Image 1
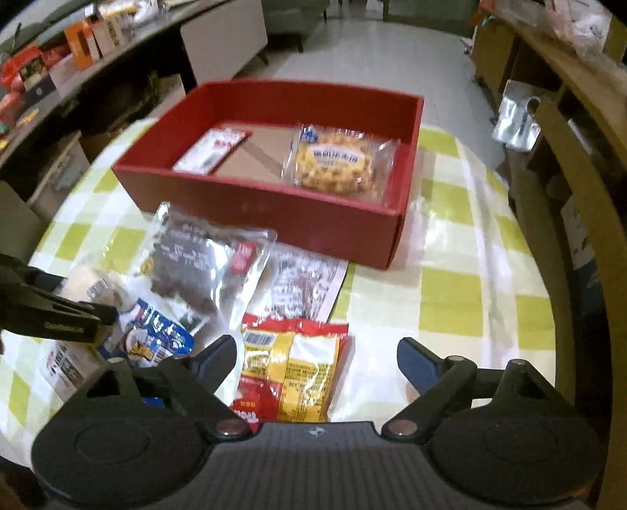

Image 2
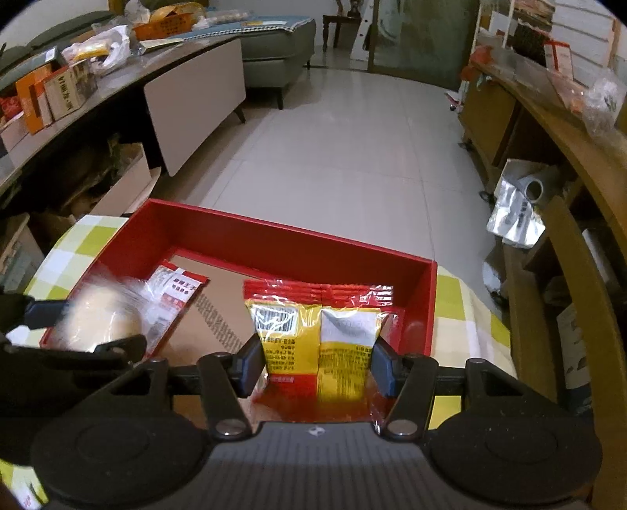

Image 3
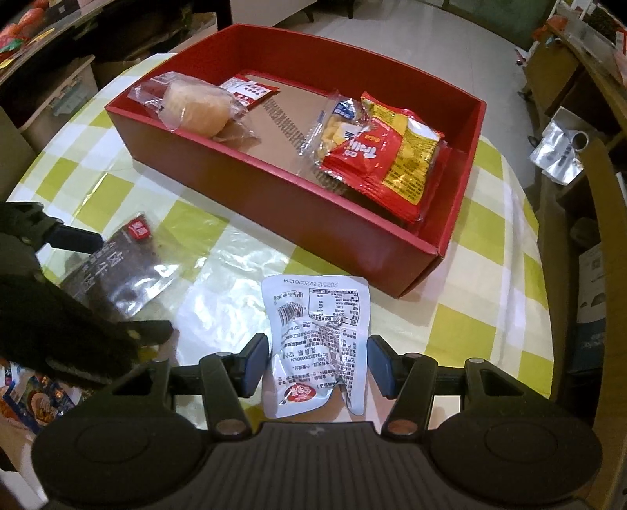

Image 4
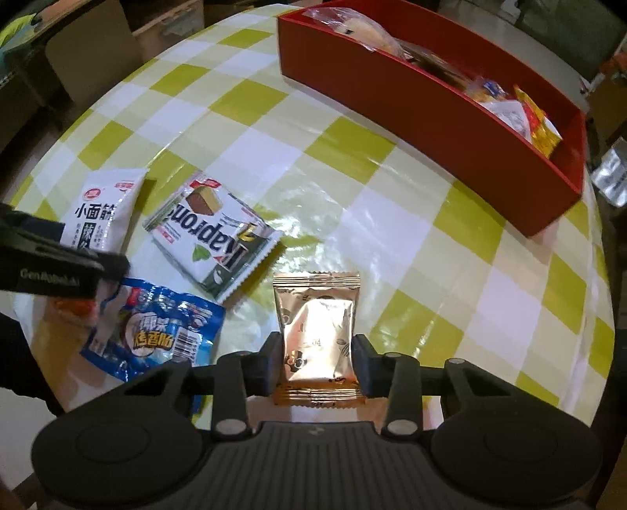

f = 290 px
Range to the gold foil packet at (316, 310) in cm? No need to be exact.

15

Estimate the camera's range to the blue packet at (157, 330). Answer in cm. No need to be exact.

16

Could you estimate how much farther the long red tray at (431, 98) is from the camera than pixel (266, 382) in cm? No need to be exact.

8

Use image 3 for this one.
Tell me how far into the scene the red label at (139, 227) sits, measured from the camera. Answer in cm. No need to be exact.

19

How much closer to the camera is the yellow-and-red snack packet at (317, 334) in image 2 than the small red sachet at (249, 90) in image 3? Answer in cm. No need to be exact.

13

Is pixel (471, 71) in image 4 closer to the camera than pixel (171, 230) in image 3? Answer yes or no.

No

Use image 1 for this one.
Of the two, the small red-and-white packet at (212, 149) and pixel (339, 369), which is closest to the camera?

pixel (339, 369)

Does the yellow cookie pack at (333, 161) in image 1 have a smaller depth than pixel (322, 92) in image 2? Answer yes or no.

Yes

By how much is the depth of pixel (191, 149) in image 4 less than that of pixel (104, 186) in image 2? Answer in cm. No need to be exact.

29

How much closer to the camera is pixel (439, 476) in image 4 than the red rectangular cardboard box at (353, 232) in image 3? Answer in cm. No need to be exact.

12

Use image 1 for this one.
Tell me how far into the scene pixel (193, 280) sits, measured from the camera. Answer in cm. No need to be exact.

21

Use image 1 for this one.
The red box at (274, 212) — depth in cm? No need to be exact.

22

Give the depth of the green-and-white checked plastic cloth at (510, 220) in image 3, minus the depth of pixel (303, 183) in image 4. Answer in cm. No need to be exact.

3

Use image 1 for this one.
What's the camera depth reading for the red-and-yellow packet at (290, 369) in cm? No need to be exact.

18

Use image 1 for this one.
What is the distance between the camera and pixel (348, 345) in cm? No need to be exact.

21

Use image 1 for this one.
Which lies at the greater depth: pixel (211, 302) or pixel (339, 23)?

pixel (339, 23)

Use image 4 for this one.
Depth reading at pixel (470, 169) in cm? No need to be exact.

20

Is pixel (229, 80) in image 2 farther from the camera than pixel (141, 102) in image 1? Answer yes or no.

Yes

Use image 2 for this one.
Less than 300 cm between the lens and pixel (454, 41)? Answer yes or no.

Yes

